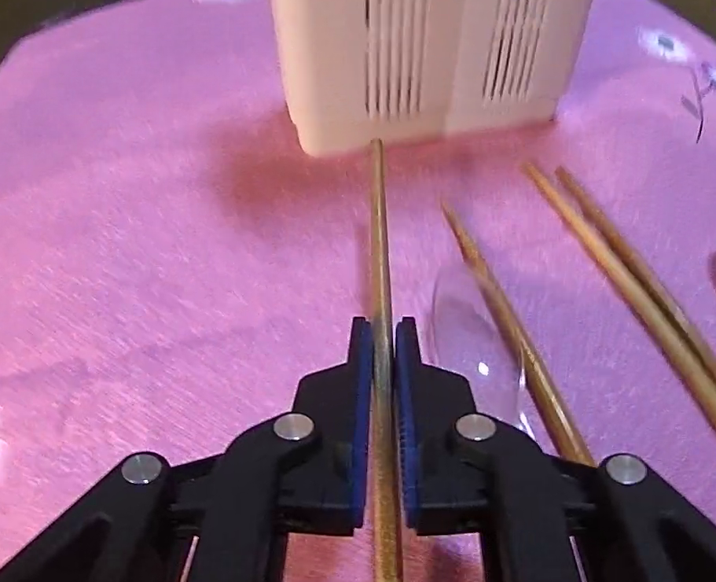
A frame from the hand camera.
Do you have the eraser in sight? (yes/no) no
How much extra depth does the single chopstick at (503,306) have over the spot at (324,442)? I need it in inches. 3.1
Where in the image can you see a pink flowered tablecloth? (110,252)
